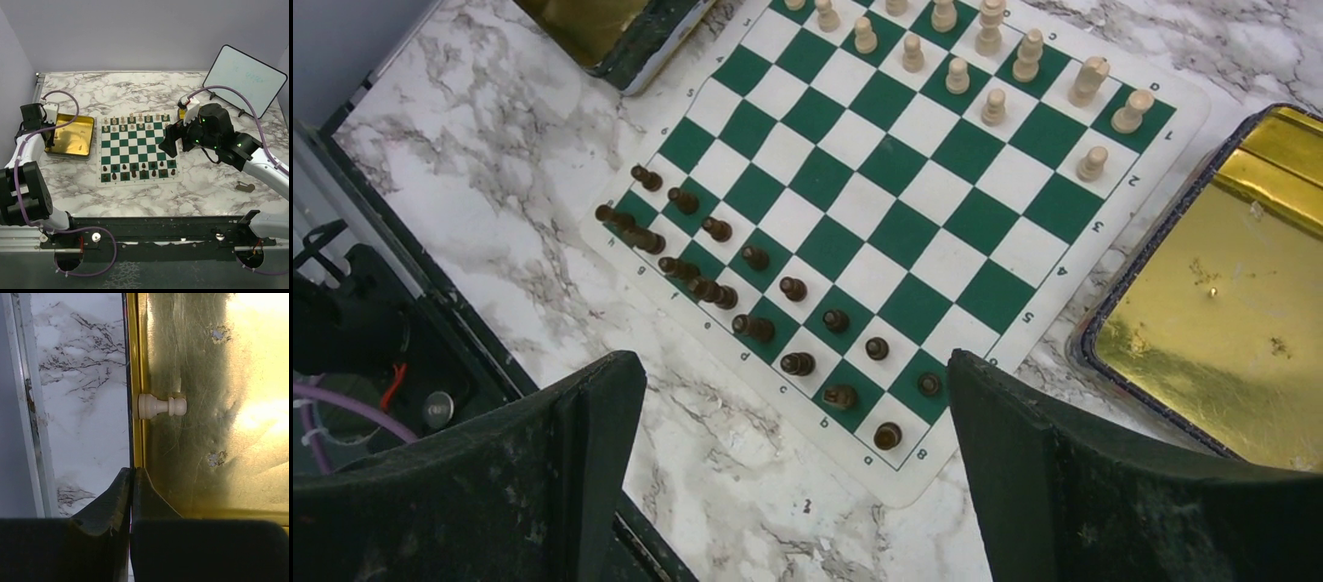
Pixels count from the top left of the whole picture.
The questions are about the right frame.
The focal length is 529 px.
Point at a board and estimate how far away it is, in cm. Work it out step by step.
Pixel: (900, 231)
Endpoints: (712, 46), (1060, 310)
Size in the image = sqrt((1060 - 712)^2 + (310 - 46)^2) = 437 px
Real size ≈ 33.3 cm
Depth = focal length * real size / size in the image = 529 * 33.3 / 437 = 40.3 cm
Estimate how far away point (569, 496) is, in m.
0.104
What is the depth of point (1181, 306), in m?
0.315
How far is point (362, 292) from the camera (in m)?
0.469
